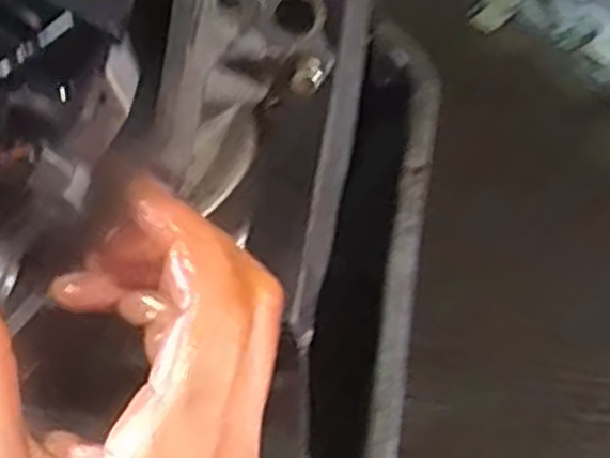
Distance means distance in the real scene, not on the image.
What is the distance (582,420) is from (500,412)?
6.7 cm

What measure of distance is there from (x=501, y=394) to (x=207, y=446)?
0.566m

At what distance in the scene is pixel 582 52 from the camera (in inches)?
37.28

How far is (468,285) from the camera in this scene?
0.798 m

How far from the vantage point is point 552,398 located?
74.0cm

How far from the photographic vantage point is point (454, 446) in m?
0.708

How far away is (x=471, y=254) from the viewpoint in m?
0.823

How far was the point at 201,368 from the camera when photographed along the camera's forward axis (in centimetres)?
21.2

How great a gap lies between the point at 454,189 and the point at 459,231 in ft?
0.168

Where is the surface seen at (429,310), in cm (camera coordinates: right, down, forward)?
(11.0, 7.3, 77.8)

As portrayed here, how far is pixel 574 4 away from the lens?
0.966 metres

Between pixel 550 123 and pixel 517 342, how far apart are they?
10.60 inches

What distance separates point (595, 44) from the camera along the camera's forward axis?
3.086ft

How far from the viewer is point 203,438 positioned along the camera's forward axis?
21.0cm

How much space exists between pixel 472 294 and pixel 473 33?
33.7 centimetres

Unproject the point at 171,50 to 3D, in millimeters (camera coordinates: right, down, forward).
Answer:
(-34, -45, 213)

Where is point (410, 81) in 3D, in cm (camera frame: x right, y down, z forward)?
(9.4, -13.4, 78.4)
